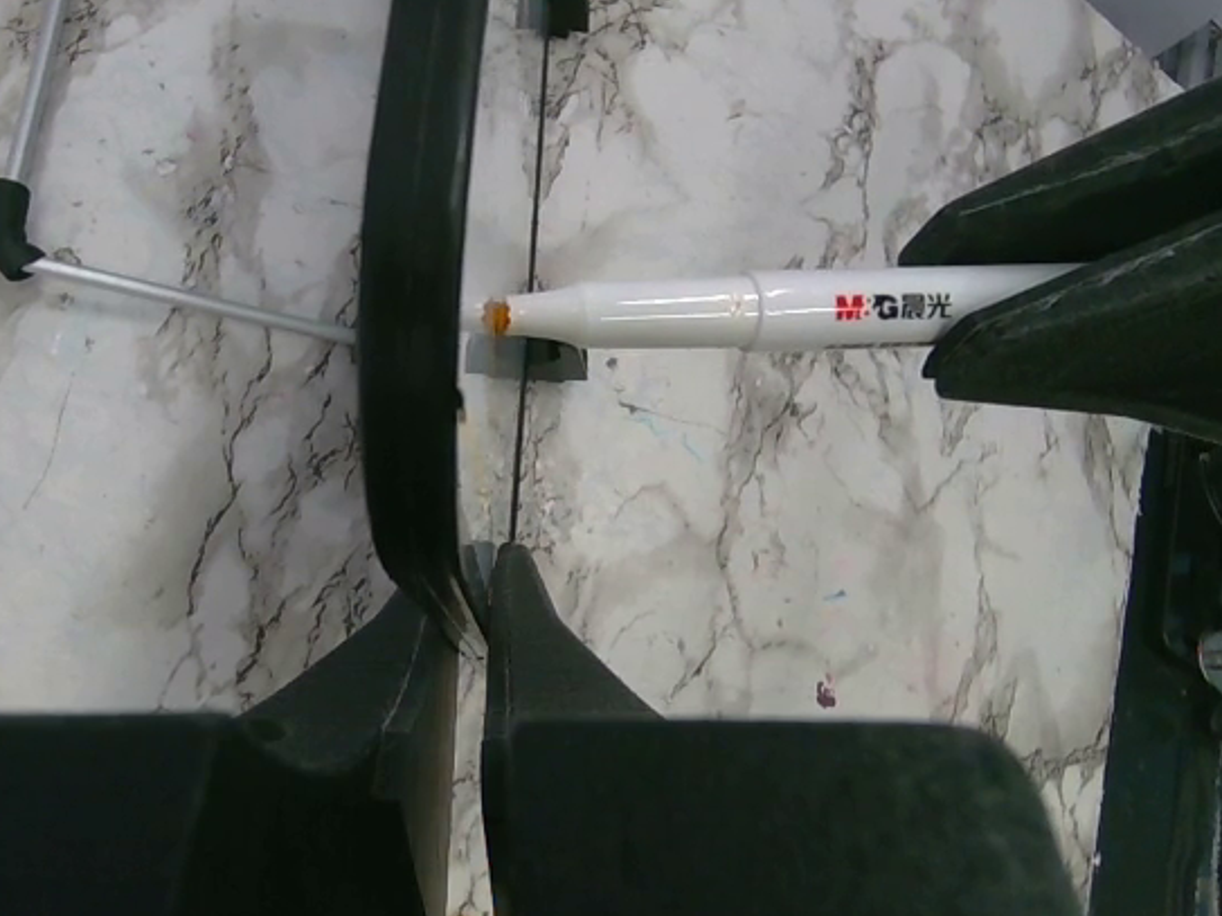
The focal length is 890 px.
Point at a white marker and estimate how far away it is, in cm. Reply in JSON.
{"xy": [894, 307], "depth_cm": 10.4}
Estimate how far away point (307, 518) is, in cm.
24.8
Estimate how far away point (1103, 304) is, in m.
0.098
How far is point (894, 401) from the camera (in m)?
0.355
